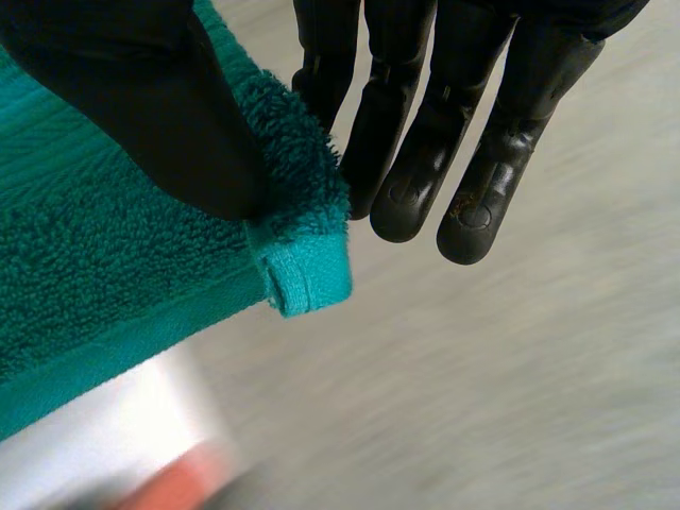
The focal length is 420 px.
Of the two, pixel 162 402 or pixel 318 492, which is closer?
pixel 162 402

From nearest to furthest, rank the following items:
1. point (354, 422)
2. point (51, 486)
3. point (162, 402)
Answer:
1. point (51, 486)
2. point (162, 402)
3. point (354, 422)

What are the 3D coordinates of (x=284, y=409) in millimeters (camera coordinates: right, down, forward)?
(-76, 232, 613)

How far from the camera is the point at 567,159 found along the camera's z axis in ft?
1.766

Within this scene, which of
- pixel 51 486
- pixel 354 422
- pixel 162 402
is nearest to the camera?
pixel 51 486

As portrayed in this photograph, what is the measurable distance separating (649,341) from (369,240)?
0.395 m

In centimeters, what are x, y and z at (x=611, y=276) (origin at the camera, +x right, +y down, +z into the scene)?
(36.2, 3.3, 54.7)

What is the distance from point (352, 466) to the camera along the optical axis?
0.610 meters

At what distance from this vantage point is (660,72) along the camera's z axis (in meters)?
0.517

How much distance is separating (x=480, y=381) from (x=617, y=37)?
47.7cm

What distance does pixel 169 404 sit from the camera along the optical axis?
1.682 ft

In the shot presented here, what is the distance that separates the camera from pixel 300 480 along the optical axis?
62.1 centimetres

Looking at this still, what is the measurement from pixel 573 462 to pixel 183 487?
0.514m

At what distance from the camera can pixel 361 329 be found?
589 mm

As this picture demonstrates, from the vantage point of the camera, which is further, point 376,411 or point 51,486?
point 376,411

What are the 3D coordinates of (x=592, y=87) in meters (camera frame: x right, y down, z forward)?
(0.325, -0.208, 0.527)

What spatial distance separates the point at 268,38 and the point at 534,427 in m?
0.647

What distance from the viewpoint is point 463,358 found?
57.7 cm

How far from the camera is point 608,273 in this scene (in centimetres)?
54.7

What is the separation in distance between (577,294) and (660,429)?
216 mm

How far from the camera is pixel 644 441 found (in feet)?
1.842

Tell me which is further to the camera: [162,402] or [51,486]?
[162,402]

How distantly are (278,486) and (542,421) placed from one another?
0.393 m
